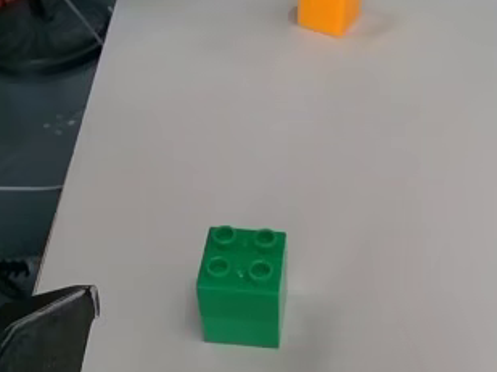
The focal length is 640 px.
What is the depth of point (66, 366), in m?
0.09
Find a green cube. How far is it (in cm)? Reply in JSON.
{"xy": [240, 287], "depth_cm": 22.5}
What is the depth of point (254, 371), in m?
0.24
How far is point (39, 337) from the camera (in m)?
0.08
